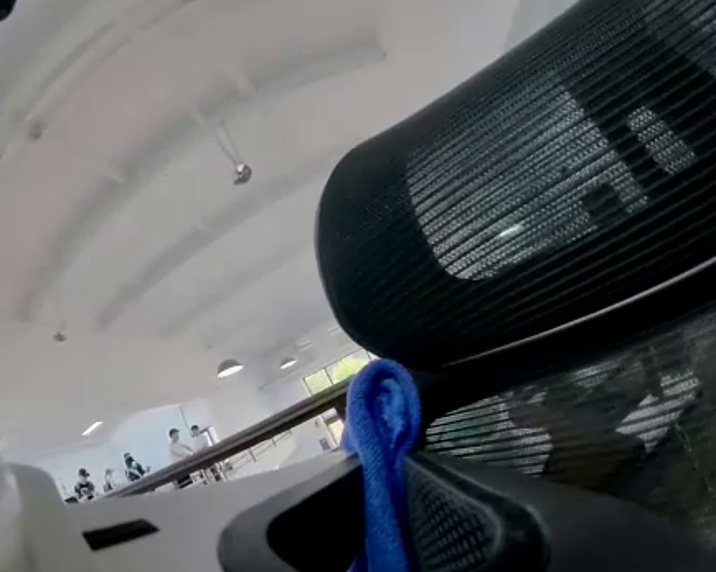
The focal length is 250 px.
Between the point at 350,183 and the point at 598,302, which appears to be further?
the point at 350,183

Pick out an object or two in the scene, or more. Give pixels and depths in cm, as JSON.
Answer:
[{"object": "blue cloth", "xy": [383, 478], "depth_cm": 7.7}]

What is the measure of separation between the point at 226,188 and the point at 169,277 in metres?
1.843

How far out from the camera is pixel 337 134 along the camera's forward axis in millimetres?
3032

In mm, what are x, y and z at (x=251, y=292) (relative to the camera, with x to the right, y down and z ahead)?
(-2144, 93, 4932)

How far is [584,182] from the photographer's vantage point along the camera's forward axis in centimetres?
7.0

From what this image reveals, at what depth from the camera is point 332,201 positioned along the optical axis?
122 millimetres

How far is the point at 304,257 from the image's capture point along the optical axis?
4820mm

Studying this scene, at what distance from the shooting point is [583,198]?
70 millimetres

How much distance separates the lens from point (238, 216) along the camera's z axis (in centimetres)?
346.2

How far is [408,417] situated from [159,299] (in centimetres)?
511.8

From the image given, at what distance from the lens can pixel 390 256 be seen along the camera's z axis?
0.109m

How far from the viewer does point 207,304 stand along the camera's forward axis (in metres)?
4.564

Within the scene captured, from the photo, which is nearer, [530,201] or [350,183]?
[530,201]

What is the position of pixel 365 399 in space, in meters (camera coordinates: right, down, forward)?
(0.002, 0.047, 0.097)

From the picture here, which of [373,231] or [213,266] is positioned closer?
[373,231]

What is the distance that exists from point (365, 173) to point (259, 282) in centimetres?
507.0

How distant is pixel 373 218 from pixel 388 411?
0.085 m
